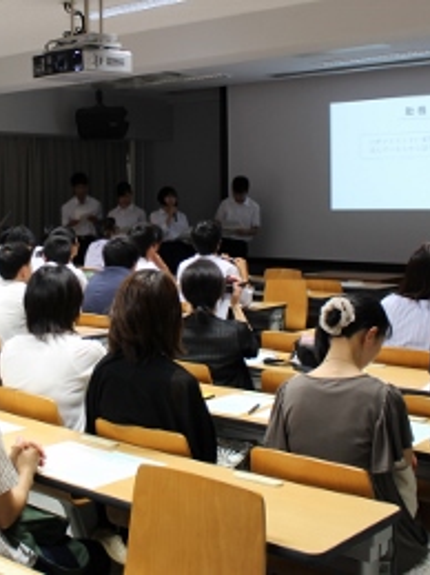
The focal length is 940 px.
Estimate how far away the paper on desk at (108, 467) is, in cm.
280.9
